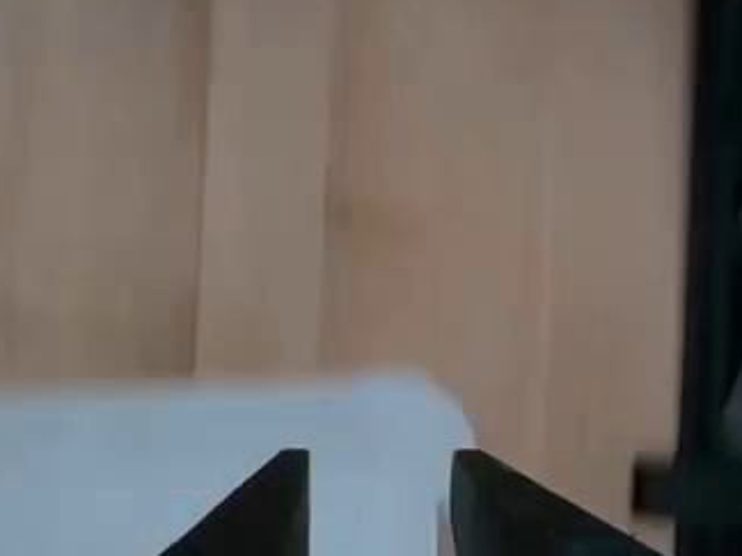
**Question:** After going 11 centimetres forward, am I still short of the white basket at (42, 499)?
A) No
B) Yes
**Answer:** B

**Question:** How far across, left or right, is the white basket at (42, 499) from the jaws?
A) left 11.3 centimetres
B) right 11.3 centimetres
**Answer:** A

